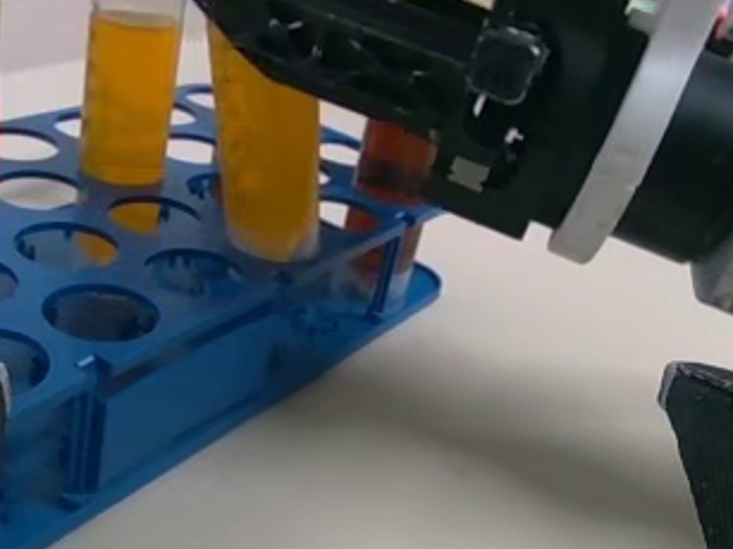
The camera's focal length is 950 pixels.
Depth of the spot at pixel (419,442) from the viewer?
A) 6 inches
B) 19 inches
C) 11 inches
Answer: C) 11 inches
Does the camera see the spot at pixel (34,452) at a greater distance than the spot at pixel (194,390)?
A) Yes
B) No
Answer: B) No
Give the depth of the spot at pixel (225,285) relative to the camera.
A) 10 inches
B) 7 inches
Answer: A) 10 inches
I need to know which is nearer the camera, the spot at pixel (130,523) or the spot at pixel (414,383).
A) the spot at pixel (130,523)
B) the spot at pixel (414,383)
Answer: A) the spot at pixel (130,523)
